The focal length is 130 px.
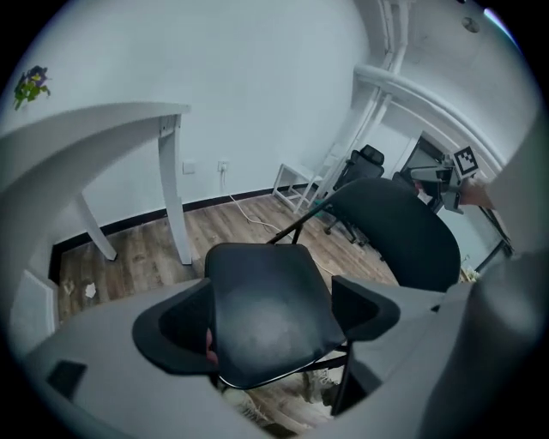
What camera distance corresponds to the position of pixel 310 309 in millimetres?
317

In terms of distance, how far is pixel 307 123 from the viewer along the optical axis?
3.964 ft

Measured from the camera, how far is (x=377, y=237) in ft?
0.977

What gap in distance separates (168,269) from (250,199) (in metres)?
0.994

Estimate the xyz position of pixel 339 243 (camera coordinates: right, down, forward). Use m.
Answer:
(0.740, 0.299, 1.339)

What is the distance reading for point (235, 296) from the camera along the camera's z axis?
28.3 cm

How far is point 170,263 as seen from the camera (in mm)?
606

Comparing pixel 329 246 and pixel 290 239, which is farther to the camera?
pixel 329 246

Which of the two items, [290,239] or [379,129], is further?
[379,129]

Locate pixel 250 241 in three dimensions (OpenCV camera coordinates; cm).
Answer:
(-16.7, 18.1, 95.5)

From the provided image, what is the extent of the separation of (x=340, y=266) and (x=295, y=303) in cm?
96.9

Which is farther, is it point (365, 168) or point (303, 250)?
point (365, 168)

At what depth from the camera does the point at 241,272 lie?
338 mm

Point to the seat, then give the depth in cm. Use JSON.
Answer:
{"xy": [267, 301], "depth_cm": 30.1}

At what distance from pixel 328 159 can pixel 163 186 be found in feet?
4.096

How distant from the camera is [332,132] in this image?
1.644 metres

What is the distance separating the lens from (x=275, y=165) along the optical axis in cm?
133.2

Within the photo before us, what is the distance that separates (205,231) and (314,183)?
209.9cm
